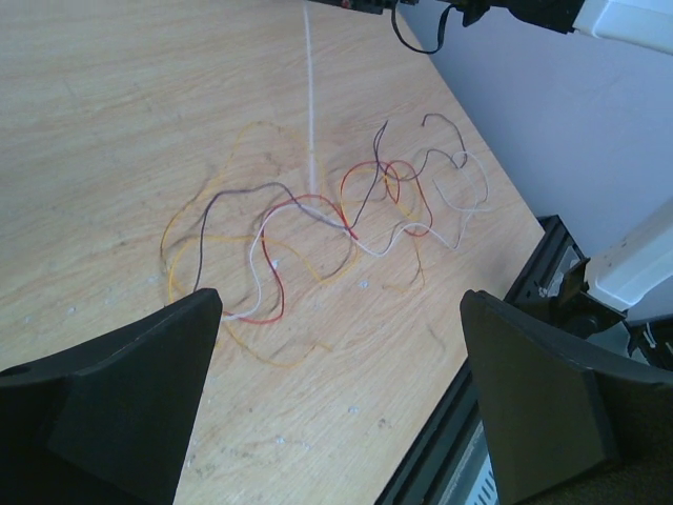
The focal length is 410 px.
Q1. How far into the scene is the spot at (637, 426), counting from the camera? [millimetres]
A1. about 60 mm

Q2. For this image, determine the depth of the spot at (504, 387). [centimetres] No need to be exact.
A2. about 11 cm

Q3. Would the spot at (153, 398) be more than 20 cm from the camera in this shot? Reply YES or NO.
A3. NO

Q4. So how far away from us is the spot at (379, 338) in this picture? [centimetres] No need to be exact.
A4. about 47 cm

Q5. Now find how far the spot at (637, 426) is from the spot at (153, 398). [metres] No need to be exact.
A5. about 0.10 m

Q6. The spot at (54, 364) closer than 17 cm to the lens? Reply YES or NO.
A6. YES

